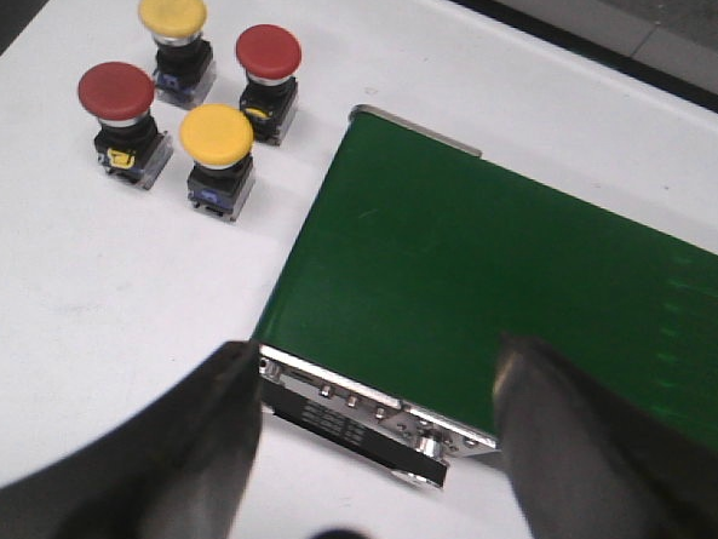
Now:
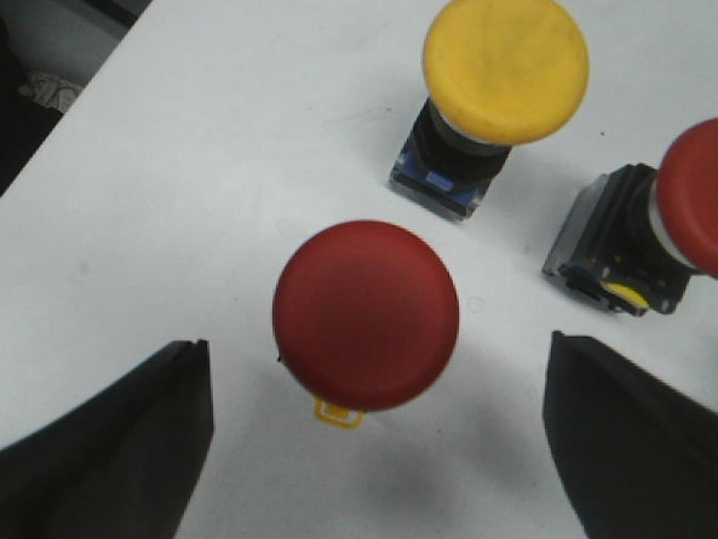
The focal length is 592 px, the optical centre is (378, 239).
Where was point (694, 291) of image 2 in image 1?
[318, 134]
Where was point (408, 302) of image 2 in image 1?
[131, 86]
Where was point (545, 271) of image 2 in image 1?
hidden
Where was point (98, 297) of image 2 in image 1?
[5, 158]
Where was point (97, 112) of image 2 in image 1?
[0, 78]
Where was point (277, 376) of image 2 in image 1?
[104, 186]
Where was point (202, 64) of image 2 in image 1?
[55, 54]
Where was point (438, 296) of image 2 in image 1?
[143, 84]
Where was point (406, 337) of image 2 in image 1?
[130, 97]
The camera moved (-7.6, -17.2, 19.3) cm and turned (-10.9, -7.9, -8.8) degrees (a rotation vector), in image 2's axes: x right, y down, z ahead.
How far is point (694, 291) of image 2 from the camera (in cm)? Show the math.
Same point in image 1: (318, 134)
Lens distortion: small
Without the rotation = (318, 134) rotated by (10.9, 7.9, 8.8) degrees = (425, 11)
Disparity in y = 11 - 291 = -280 px
Pixels from centre = 11 - 239 = -228 px
Depth = (focal length * move down - pixels from centre * move ahead) / disparity = (592 * (-17.2) - (-228) * 19.3) / (-280) = (-10182.4 - (-4400.4)) / (-280) = -5782 / (-280) = 20.6 cm
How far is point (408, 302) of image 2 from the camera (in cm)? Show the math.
Same point in image 1: (131, 86)
Lens distortion: small
Without the rotation = (131, 86) rotated by (10.9, 7.9, 8.8) degrees = (243, -63)
Disparity in y = -63 - 302 = -365 px
Pixels from centre = -63 - 239 = -302 px
Depth = (focal length * move down - pixels from centre * move ahead) / disparity = (592 * (-17.2) - (-302) * 19.3) / (-365) = (-10182.4 - (-5828.6)) / (-365) = -4353.8 / (-365) = 11.9 cm
